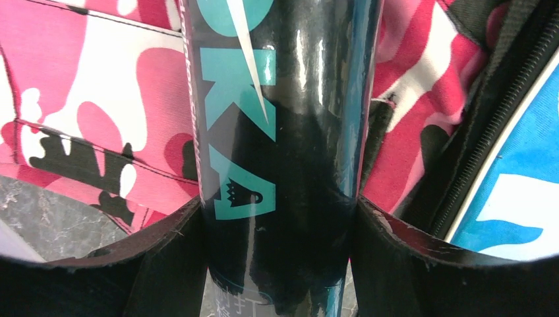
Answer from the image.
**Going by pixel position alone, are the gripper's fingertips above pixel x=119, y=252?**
Yes.

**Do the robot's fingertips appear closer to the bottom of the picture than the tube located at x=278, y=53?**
Yes.

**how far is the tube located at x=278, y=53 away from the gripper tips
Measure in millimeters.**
About 87 millimeters.

